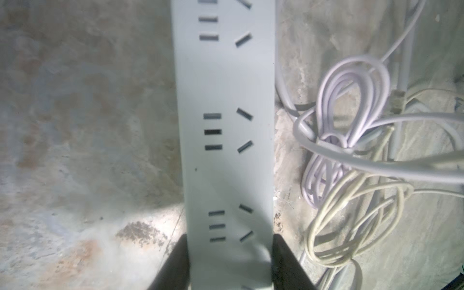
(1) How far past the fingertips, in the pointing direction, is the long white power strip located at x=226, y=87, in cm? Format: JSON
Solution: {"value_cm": 1}
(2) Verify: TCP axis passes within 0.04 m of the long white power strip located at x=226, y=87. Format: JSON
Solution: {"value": false}
